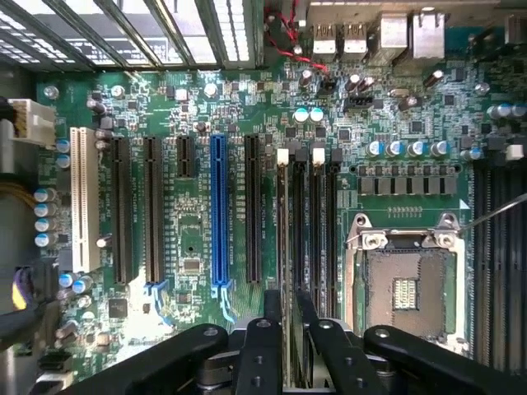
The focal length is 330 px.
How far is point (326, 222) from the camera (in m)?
0.202
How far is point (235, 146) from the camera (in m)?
0.204
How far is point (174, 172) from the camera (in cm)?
20.4
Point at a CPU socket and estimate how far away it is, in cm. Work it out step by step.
Location: (403, 288)
Opposite edges: (345, 283), (464, 282)
Span in the image = √((464 − 345)² + (283 − 282)²) = 119 px
True span ≈ 7.6 cm
Distance from the camera = focal length × true span / span in the image = 330 × 7.6 / 119 = 21.1 cm
